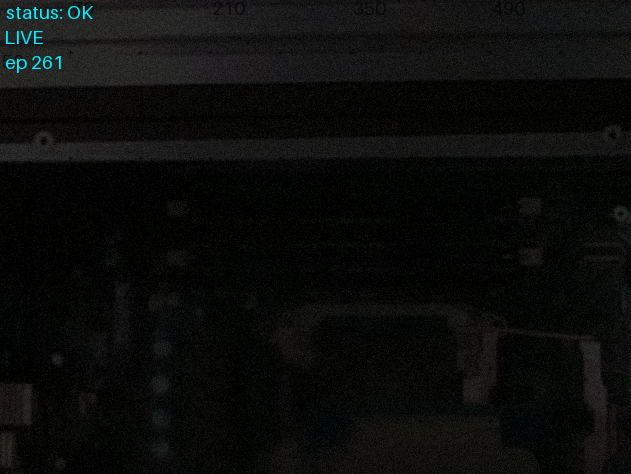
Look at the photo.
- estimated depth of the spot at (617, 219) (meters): 0.331
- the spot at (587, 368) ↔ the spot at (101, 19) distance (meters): 0.265
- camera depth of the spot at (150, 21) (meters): 0.378
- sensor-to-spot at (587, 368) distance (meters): 0.285
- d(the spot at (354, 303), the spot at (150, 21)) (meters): 0.163
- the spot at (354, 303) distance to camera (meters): 0.341
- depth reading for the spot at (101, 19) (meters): 0.381
